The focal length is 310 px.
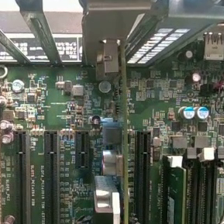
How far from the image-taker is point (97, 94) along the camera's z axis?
0.209m

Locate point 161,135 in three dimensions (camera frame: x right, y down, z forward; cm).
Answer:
(3.4, 1.6, 21.3)

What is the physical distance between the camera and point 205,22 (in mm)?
109

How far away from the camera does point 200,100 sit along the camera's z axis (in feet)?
0.708

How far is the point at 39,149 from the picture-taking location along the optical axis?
0.205 metres

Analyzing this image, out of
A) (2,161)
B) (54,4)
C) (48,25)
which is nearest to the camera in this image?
(54,4)

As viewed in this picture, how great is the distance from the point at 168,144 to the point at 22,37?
122mm

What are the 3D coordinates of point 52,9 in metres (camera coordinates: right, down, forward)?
(-0.019, -0.033, 0.101)

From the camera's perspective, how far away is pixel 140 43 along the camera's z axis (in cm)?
14.1

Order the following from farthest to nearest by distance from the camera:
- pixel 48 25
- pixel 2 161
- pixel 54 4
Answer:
pixel 2 161
pixel 48 25
pixel 54 4

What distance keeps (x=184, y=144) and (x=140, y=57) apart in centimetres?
7.1

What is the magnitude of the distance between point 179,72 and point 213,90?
0.026 meters

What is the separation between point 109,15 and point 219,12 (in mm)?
36

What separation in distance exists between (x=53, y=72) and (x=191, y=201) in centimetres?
13.0

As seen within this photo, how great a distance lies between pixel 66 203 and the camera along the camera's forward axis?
206mm

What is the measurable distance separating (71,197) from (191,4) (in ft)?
0.490

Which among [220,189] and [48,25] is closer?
[48,25]

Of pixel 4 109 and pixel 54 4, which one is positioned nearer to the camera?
pixel 54 4

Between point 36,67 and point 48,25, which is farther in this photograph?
point 36,67

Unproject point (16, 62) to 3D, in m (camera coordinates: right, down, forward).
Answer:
(-0.062, -0.032, 0.199)

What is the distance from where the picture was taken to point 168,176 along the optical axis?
0.665 ft

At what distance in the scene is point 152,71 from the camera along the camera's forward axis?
0.213 metres

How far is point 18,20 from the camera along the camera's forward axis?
113 mm
